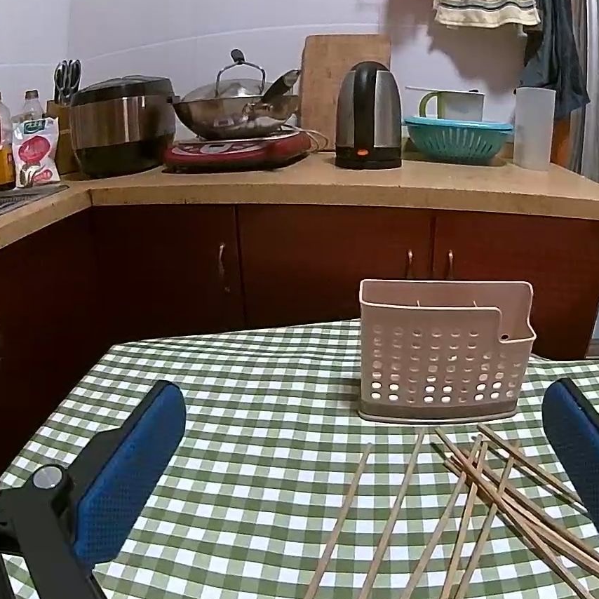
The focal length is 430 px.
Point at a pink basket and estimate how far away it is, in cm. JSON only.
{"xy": [445, 348], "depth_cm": 41.9}
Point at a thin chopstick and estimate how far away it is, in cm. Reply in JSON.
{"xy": [426, 557], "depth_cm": 28.7}
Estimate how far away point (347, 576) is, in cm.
27.5
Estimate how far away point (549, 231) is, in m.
0.76
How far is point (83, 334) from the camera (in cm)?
79.1
